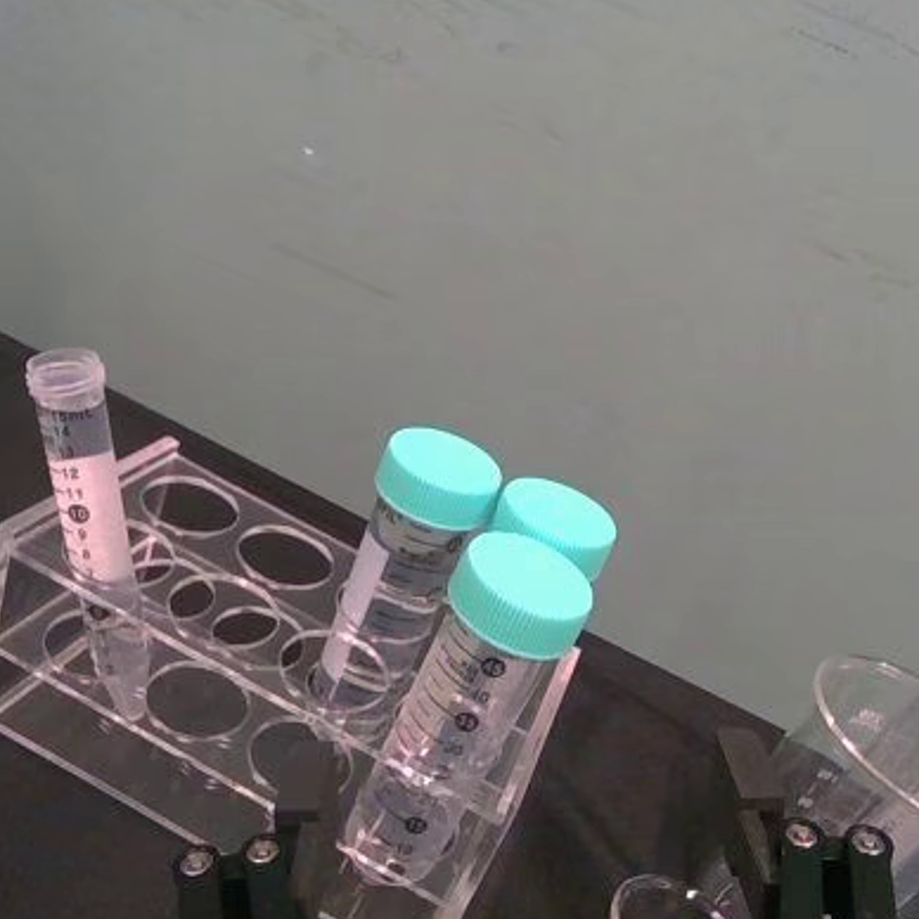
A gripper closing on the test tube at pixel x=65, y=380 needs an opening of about 16 millimeters.
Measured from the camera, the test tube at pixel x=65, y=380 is 232 millimeters away.
